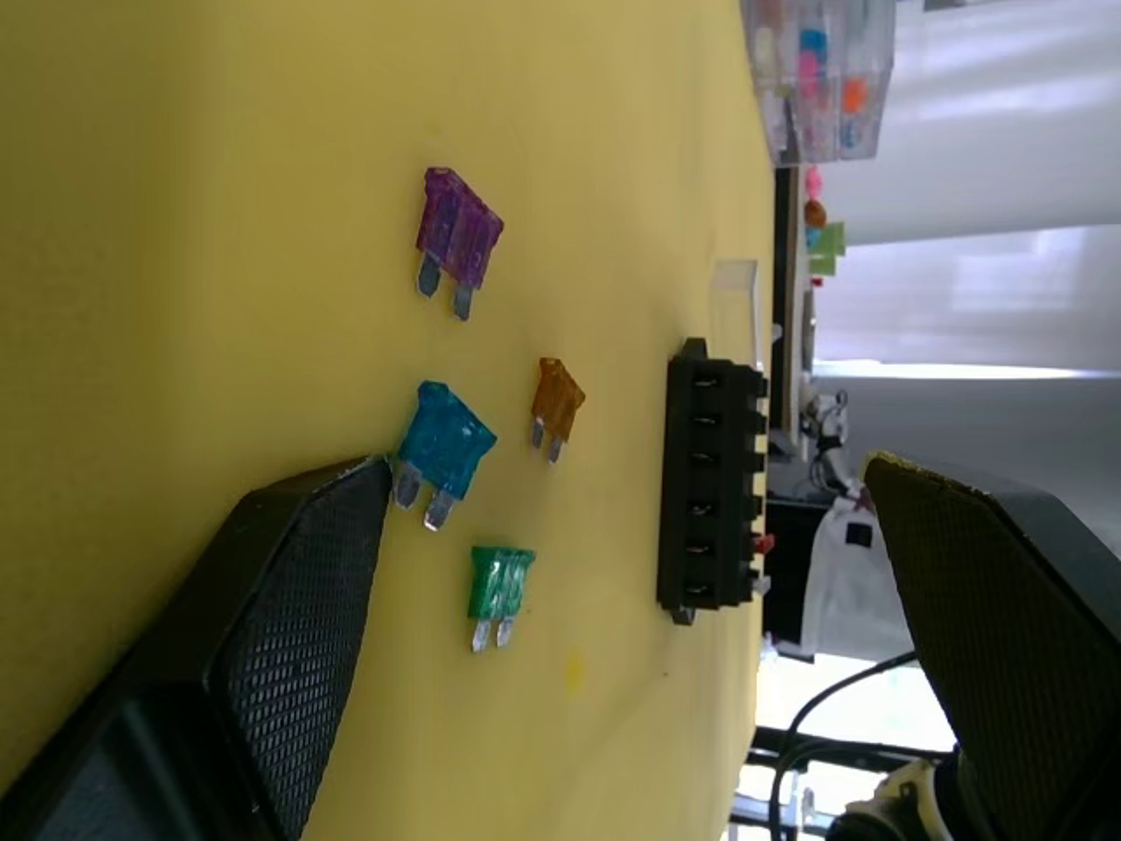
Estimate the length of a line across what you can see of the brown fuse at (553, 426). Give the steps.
Actual size ≈ 2.1 cm
Opposite edges: (548, 460), (564, 367)
Size in the image = √((564 − 548)² + (460 − 367)²) = 94 px
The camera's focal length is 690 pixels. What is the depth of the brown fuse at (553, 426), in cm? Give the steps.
Depth = focal length × actual size / size in the image = 690 × 2.1 / 94 = 15.4 cm
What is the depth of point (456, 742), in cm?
11.9
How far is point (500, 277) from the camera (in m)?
0.129
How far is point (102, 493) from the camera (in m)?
0.061
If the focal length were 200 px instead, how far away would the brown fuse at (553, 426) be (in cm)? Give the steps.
Depth = focal length × actual size / size in the image = 200 × 2.1 / 94 = 4.5 cm
